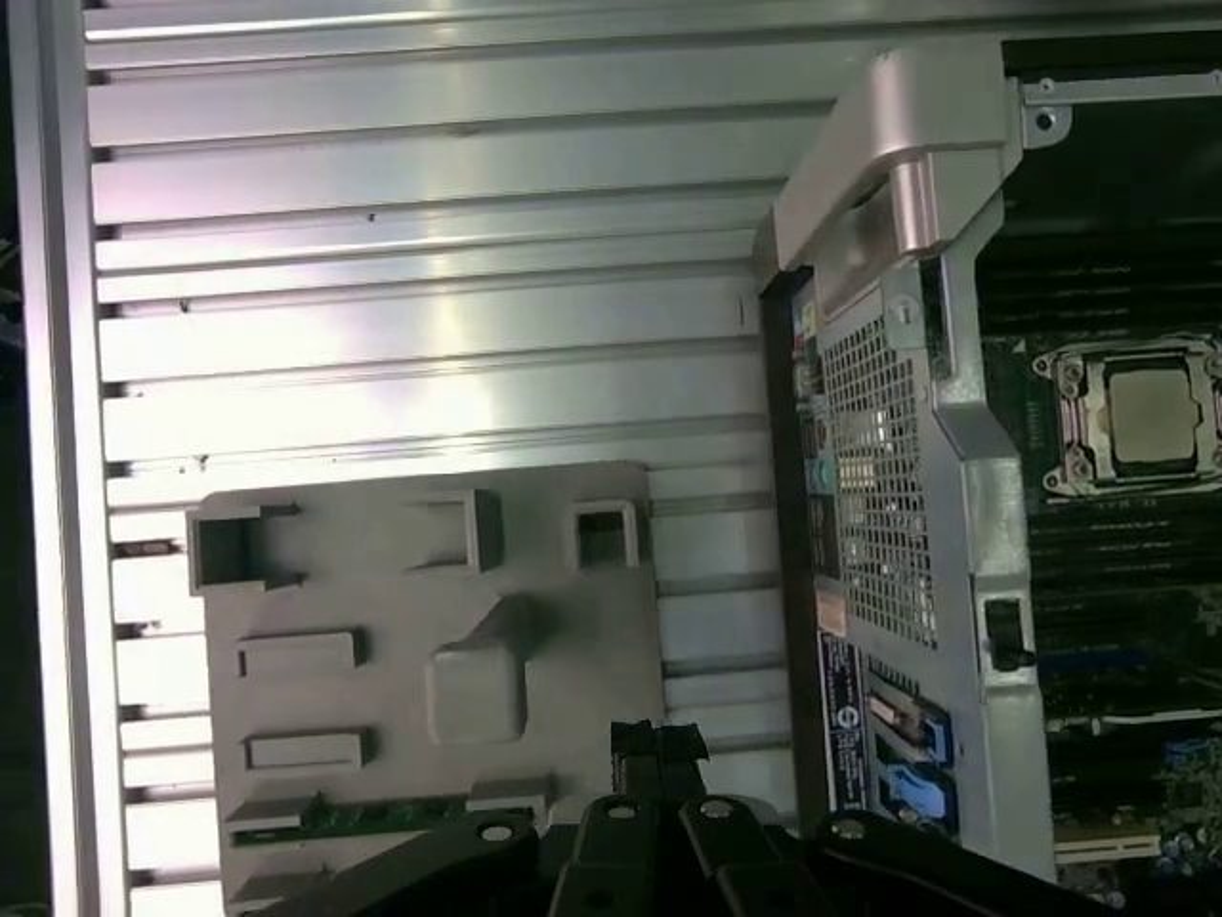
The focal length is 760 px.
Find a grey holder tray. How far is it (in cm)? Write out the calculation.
Pixel: (575, 650)
Endpoints: (211, 705), (660, 650)
Apparent span = sqrt((660 - 211)**2 + (705 - 650)**2) = 452 px
Actual span ~ 21.6 cm
Distance from the camera = focal length * actual span / apparent span = 760 * 21.6 / 452 = 36.3 cm
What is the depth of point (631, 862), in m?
0.098
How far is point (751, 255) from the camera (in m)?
0.379
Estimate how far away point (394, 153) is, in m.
0.377
